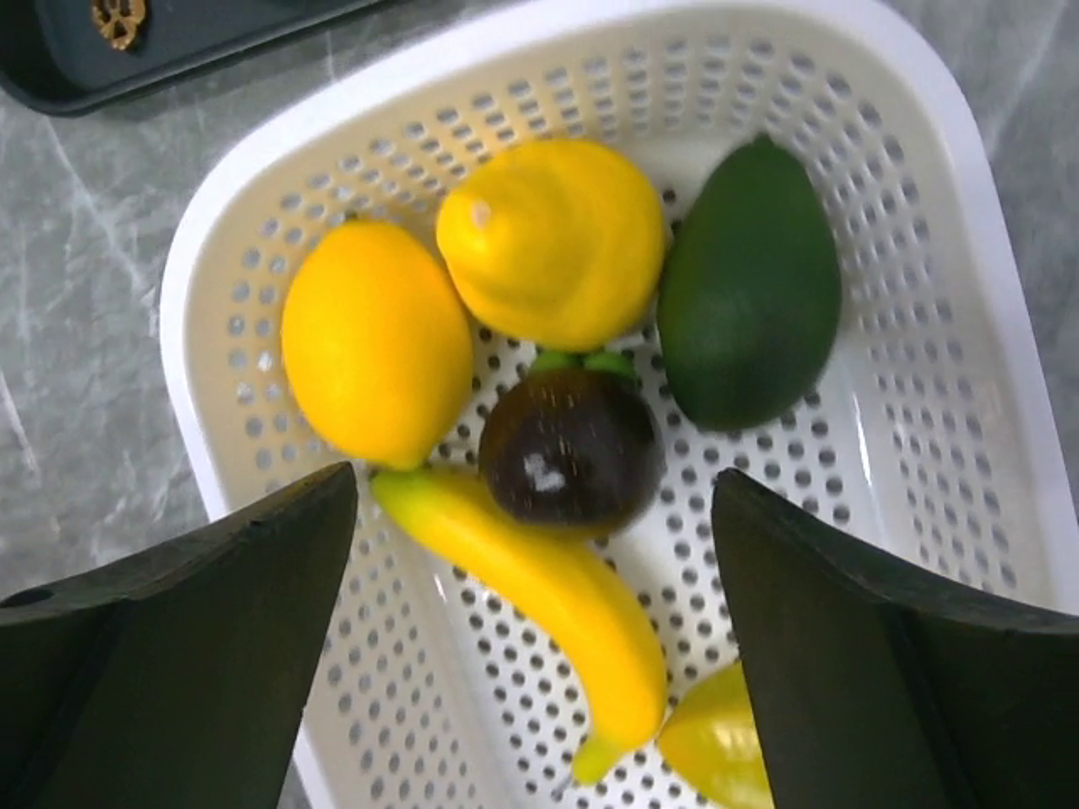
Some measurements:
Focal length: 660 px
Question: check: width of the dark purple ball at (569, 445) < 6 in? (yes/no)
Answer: Yes.

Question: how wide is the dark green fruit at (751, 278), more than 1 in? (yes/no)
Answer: Yes.

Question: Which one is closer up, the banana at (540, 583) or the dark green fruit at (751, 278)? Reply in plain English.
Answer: The dark green fruit is the nearer one.

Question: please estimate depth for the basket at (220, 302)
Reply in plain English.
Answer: That's 8.4 in.

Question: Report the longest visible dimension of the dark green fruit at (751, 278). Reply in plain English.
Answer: I'd put the dark green fruit at (751, 278) at 3.4 in.

